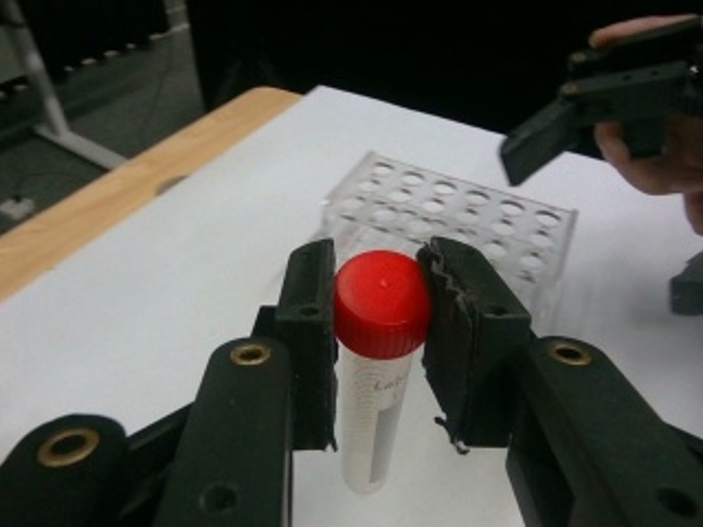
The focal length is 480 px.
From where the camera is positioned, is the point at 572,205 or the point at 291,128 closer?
the point at 572,205

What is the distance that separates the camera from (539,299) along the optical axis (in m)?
0.28

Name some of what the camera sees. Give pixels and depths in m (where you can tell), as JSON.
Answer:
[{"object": "clear plastic rack", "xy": [447, 216]}, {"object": "red-capped tube", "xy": [376, 367], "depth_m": 0.097}, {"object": "white counter", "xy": [143, 286], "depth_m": 0.353}]

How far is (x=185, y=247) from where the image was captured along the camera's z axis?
387 mm

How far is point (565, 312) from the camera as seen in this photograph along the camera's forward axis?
0.35 meters

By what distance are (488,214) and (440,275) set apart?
0.25 metres

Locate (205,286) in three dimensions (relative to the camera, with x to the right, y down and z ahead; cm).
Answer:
(-11.0, 1.7, 35.6)

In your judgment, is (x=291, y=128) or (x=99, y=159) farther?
(x=99, y=159)

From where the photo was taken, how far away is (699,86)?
7.96 inches

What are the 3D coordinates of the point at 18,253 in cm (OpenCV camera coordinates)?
(-28.8, -0.9, 40.1)

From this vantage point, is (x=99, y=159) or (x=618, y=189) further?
(x=99, y=159)

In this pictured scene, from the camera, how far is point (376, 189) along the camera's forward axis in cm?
33.9

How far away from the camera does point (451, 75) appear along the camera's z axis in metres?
1.05

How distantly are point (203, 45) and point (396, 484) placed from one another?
144.8 centimetres

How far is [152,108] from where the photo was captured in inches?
72.45

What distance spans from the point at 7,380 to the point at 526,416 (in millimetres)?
329

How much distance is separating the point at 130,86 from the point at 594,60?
7.023 ft

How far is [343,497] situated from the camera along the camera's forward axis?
9.92 inches
